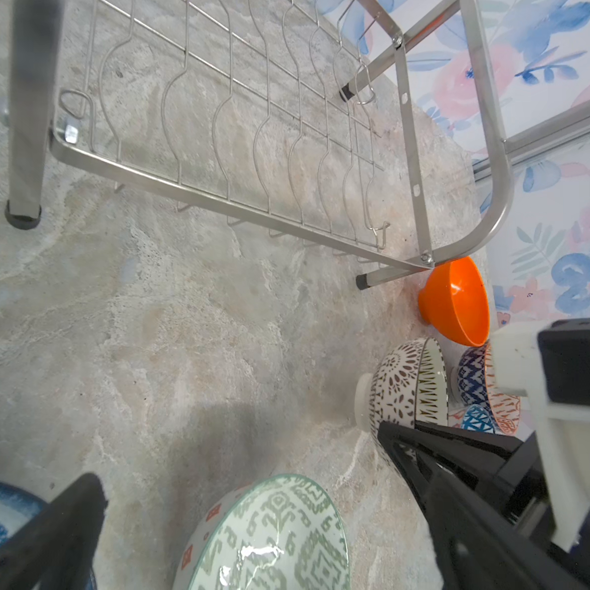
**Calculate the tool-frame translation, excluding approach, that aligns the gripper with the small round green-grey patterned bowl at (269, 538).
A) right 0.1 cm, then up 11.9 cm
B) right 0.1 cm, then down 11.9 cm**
B

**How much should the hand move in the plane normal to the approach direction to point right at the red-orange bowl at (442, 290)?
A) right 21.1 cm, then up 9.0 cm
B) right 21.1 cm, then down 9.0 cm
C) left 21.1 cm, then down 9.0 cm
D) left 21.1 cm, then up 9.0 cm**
B

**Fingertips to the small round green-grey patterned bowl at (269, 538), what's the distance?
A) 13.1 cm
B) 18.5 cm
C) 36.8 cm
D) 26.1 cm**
A

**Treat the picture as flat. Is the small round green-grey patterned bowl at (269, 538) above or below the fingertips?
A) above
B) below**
B

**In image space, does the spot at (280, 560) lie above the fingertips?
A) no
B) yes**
A

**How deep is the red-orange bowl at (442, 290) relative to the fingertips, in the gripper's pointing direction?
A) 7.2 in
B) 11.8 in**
B

